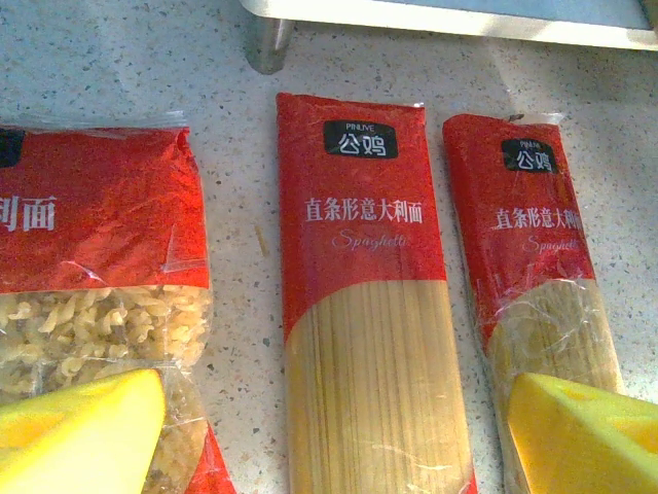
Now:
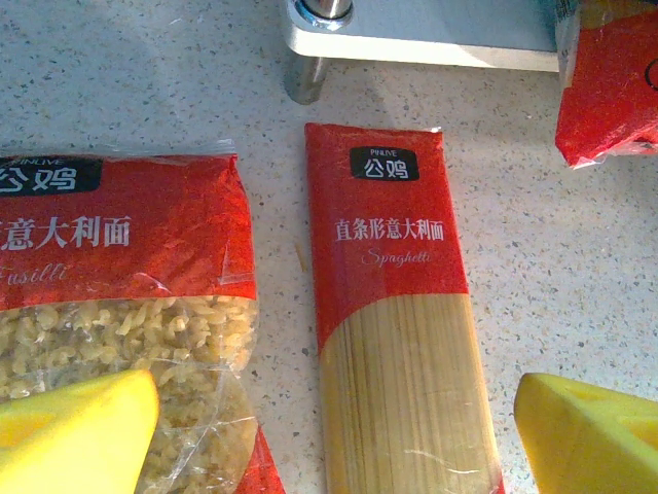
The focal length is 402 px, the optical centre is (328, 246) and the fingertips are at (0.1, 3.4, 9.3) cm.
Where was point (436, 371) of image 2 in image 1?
[409, 362]
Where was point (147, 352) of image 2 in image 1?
[77, 350]
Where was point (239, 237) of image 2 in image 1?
[188, 219]
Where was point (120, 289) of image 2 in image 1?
[43, 280]
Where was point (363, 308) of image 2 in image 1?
[333, 294]
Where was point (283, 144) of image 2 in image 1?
[242, 117]
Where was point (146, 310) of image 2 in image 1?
[75, 303]
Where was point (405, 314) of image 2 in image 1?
[379, 301]
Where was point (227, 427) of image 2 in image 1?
[172, 430]
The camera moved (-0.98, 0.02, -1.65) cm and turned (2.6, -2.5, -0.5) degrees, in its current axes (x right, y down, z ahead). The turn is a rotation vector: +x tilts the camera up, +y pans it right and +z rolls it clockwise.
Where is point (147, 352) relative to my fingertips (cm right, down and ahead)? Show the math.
Same point in image 1: (77, 350)
Lens distortion: small
Without the rotation = (77, 350) rotated by (-2.6, 2.5, 0.5) degrees = (97, 365)
Disparity in x = 97 - 147 = -50 px
Pixels from centre = 97 - 328 = -231 px
Depth = (focal length * move right - pixels from centre * move ahead) / disparity = (402 * (-0.98) - (-231) * (-1.65)) / (-50) = (-393.96 - 381.15) / (-50) = -775.11 / (-50) = 15.5 cm
Right of the camera = (x - centre x) * depth / focal length = (147 - 328) * 15.5 / 402 = -7.0 cm
Down from the camera = (y - centre y) * depth / focal length = (352 - 246) * 15.5 / 402 = 4.1 cm
Offset = (right, down, depth) - fingertips = (-7.0, 4.1, 15.5) - (0.1, 3.4, 9.3) = (-7.1, 0.7, 6.2) cm
Is that point where the fingertips would close? no
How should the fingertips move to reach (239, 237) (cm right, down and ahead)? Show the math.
Same point in image 1: (188, 219)
Lens distortion: small
Without the rotation = (188, 219) rotated by (-2.6, 2.5, 0.5) degrees = (208, 236)
Disparity in x = 208 - 239 = -31 px
Pixels from centre = 208 - 328 = -120 px
Depth = (focal length * move right - pixels from centre * move ahead) / disparity = (402 * (-0.98) - (-120) * (-1.65)) / (-31) = (-393.96 - 198) / (-31) = -591.96 / (-31) = 19.1 cm
Right of the camera = (x - centre x) * depth / focal length = (239 - 328) * 19.1 / 402 = -4.2 cm
Down from the camera = (y - centre y) * depth / focal length = (237 - 246) * 19.1 / 402 = -0.4 cm
Offset = (right, down, depth) - fingertips = (-4.2, -0.4, 19.1) - (0.1, 3.4, 9.3) = (-4.3, -3.8, 9.8) cm
Is that point where the fingertips would close? no
